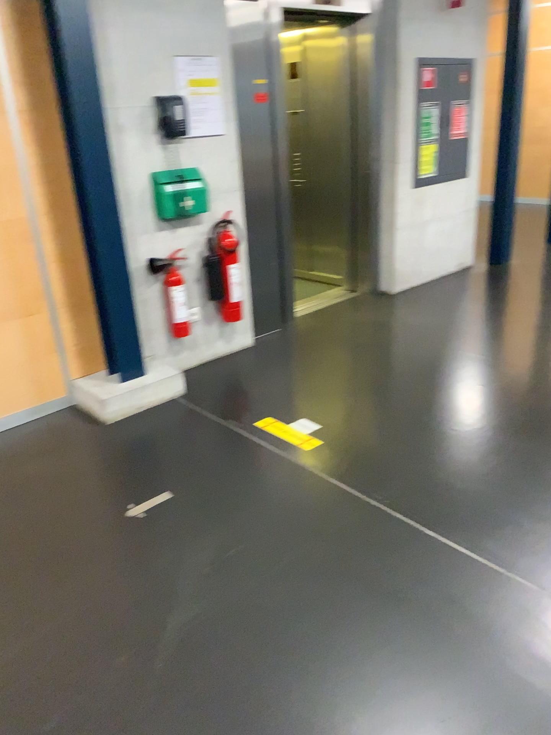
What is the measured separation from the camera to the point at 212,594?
2033 millimetres

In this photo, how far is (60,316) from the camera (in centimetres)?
332

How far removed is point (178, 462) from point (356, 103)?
3.44 m

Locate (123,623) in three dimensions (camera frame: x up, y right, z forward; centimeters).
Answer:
(-84, -48, 194)

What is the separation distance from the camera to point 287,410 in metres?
3.26

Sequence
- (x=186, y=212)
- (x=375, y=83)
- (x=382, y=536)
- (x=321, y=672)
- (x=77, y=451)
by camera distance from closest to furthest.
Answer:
1. (x=321, y=672)
2. (x=382, y=536)
3. (x=77, y=451)
4. (x=186, y=212)
5. (x=375, y=83)

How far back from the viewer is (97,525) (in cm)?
243

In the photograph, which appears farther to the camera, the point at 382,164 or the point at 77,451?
the point at 382,164

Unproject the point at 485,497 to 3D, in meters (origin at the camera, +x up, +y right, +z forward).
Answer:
(-0.55, 0.84, 2.44)

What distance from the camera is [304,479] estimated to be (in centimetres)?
264

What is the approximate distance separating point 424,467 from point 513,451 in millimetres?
437

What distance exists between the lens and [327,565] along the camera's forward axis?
213 centimetres

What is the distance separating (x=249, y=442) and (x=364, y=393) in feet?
2.58

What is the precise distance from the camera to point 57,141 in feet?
10.1

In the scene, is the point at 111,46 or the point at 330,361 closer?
the point at 111,46

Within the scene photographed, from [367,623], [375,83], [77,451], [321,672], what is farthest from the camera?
[375,83]

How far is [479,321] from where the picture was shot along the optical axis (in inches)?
171

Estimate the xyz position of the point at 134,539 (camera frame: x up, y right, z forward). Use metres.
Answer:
(-0.69, -0.53, 2.33)

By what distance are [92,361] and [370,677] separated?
234 centimetres

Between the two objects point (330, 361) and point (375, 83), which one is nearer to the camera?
point (330, 361)

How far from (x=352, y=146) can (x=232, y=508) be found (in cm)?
349

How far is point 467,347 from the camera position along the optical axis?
3912 millimetres

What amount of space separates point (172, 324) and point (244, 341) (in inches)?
24.0
